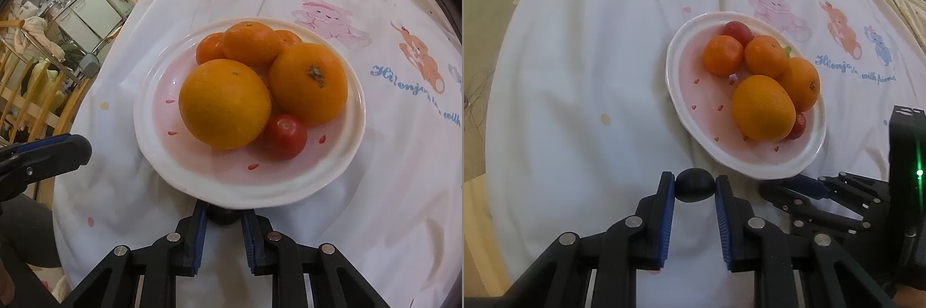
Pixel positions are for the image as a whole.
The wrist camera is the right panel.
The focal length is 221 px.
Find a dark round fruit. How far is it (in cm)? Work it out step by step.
Pixel: (694, 185)
Endpoints: (694, 167), (694, 202)
Span in the image = 202 - 167 = 35 px
Actual span ≈ 1.9 cm
Distance from the camera = focal length × actual span / span in the image = 221 × 1.9 / 35 = 12.0 cm
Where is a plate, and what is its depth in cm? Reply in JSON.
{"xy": [673, 75], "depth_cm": 19.3}
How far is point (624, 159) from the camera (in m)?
0.165
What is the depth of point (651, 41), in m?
0.212
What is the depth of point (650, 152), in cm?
17.6
